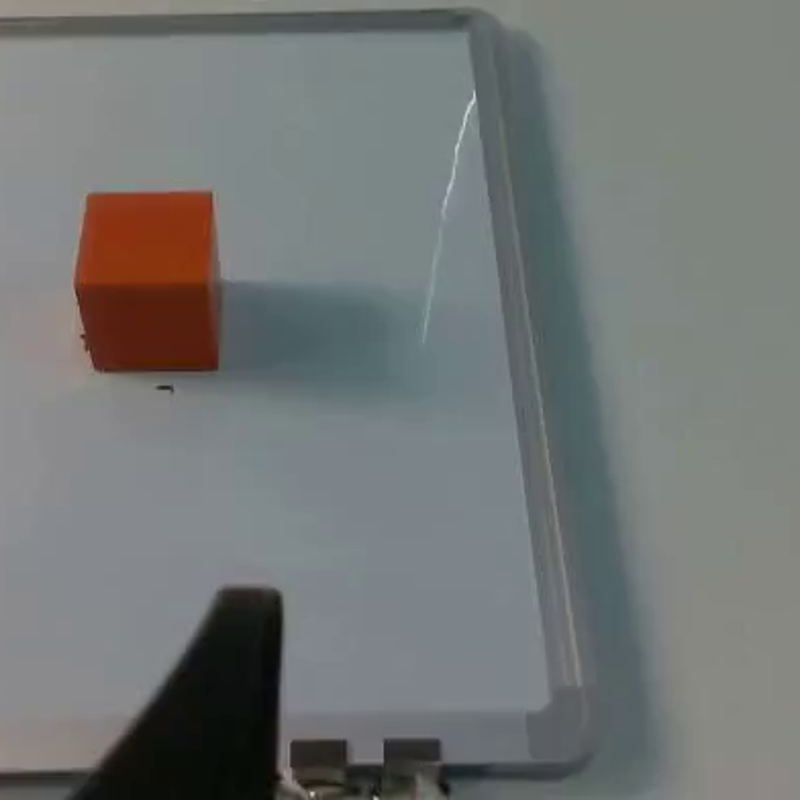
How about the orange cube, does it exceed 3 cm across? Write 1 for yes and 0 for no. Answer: 1
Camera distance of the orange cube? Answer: Around 44.7 cm.
